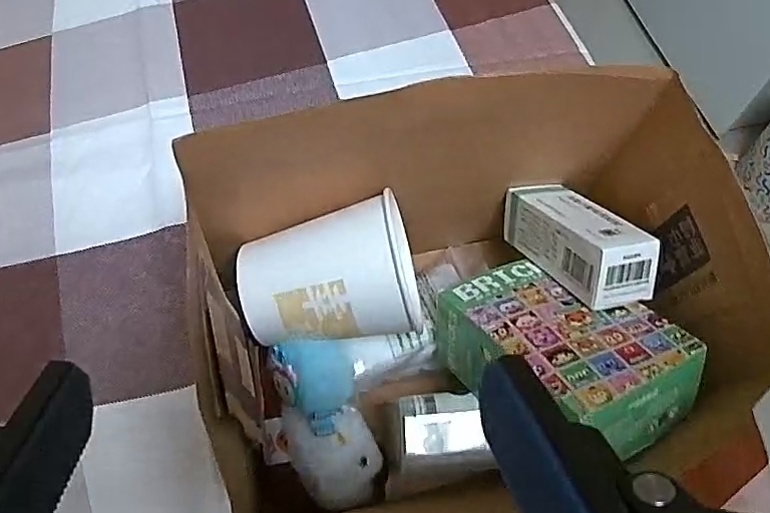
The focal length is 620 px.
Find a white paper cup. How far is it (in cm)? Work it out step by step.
Position in the image: (340, 275)
Edge pixels: (311, 220), (340, 337)
Size in the image = √((340 − 311)² + (337 − 220)²) = 121 px
Physical size ≈ 5.4 cm
Depth = focal length × physical size ÷ size in the image = 620 × 5.4 ÷ 121 = 27.7 cm
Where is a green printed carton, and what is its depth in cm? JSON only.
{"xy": [512, 307], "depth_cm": 27.1}
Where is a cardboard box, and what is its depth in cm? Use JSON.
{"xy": [613, 134], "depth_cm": 28.0}
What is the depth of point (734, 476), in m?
0.272
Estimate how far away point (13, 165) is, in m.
0.394
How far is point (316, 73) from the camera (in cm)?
43.6
